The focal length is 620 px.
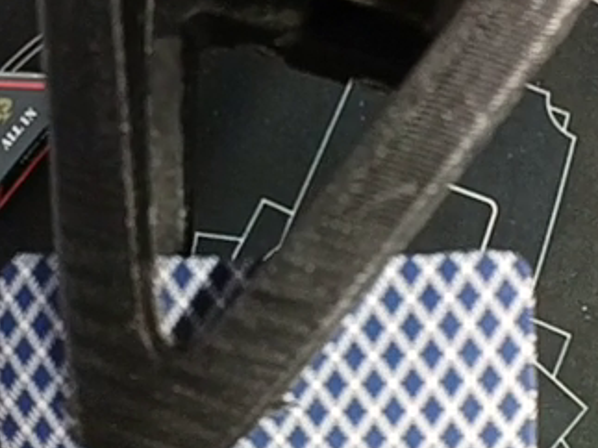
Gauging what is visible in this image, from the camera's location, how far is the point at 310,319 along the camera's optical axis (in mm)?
61

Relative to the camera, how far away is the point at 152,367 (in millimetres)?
63

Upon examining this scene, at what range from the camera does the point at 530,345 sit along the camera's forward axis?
0.215 ft

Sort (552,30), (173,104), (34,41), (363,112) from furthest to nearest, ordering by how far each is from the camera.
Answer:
(34,41) > (363,112) > (173,104) > (552,30)

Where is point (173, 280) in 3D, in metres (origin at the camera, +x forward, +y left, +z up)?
(0.069, 0.014, -0.006)

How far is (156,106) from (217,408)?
0.036 m

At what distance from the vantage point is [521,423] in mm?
65

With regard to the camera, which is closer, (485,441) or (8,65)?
(485,441)

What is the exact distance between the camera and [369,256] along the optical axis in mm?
60

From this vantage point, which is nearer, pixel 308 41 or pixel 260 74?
pixel 308 41

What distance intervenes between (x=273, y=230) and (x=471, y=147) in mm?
159

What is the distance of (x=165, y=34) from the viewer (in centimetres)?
7.8

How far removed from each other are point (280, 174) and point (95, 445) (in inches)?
6.38

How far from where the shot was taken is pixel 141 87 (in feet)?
0.212

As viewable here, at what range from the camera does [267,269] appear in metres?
0.061

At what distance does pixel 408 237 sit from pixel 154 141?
0.032m

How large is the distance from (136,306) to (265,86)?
0.177 m

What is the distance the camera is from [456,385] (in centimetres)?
6.6

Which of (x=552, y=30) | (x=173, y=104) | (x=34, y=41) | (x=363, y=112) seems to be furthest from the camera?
(x=34, y=41)

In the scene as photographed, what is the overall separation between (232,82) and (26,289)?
0.570 feet

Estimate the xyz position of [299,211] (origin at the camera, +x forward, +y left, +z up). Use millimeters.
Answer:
(215, 0, 4)

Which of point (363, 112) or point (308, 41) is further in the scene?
point (363, 112)

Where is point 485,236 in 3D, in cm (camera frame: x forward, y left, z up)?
(20.8, -6.4, -0.5)
